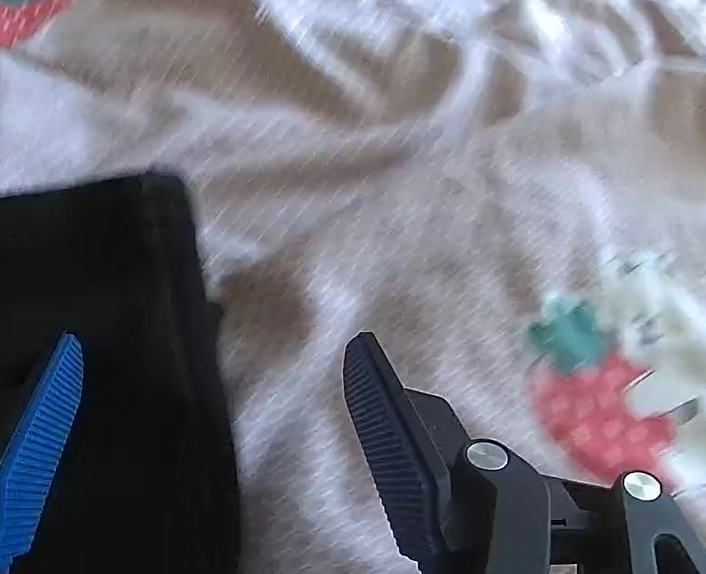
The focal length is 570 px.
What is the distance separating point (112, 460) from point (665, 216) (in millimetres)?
209

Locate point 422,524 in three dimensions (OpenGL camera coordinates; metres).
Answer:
(0.012, -0.035, -0.078)

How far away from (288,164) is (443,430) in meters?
0.117

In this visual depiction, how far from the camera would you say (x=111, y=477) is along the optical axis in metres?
0.116

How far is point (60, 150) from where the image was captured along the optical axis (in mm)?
169

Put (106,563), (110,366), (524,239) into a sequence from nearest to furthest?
(106,563)
(110,366)
(524,239)

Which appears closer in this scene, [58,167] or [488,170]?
[58,167]

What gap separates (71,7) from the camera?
21.6 cm

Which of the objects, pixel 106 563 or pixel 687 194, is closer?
pixel 106 563

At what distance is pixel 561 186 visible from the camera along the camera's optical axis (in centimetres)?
19.5

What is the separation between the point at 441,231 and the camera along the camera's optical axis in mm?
176

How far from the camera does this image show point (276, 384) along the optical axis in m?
0.145

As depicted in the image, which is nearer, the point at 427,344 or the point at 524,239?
the point at 427,344

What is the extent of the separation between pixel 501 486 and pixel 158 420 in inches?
3.22

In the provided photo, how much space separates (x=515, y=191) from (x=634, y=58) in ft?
0.511

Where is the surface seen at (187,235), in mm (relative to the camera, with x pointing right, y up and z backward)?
(-43, 13, -143)

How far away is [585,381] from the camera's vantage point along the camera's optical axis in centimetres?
16.0

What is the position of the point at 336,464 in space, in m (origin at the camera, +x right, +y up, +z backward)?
(-0.002, -0.044, -0.137)

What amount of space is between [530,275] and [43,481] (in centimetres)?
14.6

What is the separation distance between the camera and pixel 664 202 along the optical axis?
0.672 ft

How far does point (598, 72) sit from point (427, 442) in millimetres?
229

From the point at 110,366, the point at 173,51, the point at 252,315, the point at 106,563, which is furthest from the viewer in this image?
the point at 173,51

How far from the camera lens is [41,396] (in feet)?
0.286
